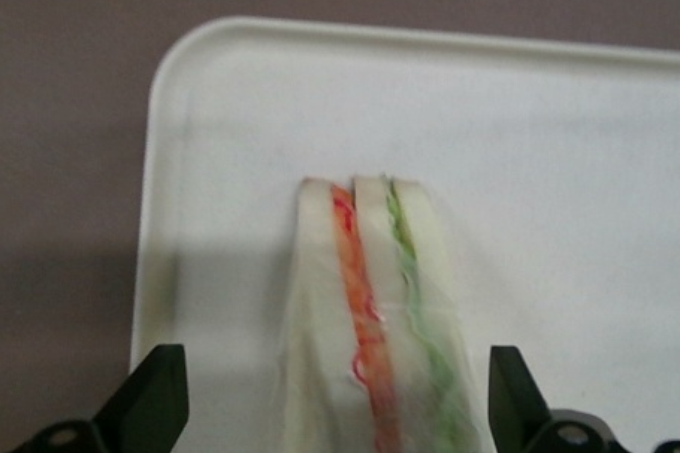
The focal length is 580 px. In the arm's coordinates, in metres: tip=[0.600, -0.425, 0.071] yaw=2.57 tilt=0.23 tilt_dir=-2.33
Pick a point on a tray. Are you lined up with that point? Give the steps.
Tray: pixel (652, 207)
Spot straight below the gripper: (342, 364)
Offset right in the picture ≈ 0.124 m
Offset up in the picture ≈ 0.044 m
Picture right, in the arm's axes = (cos(yaw), sin(yaw)) = (cos(2.57), sin(2.57)) = (-0.841, 0.541)
Picture up, in the arm's axes = (-sin(yaw), cos(yaw)) = (-0.541, -0.841)
Move = offset right * picture right + offset up * picture up = 0.124 * (-0.841, 0.541) + 0.044 * (-0.541, -0.841) = (-0.128, 0.030) m
Target = tip + move = (0.600, -0.425) + (-0.128, 0.030) = (0.472, -0.395) m
Length of the move = sqrt((-0.128)^2 + 0.030^2) = 0.131 m
Lined up (within 0.02 m)? 0.131 >= 0.02, so no
